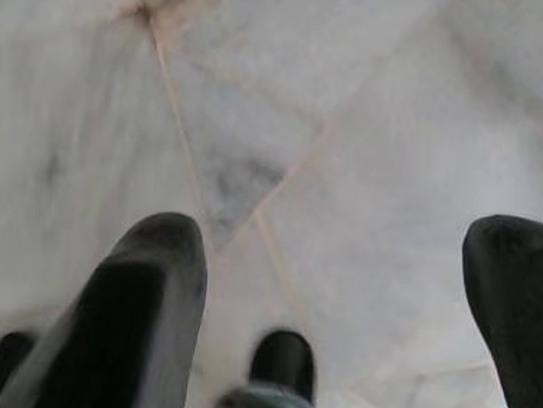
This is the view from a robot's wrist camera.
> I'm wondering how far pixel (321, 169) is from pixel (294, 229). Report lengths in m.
about 0.075 meters
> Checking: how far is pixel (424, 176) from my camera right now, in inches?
about 25.6 inches
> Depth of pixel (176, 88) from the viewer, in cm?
about 68.1 centimeters
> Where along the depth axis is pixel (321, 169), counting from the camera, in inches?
about 25.9 inches
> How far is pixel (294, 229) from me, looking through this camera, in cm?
about 64.8 centimeters
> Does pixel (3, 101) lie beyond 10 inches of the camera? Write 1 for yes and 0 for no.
1
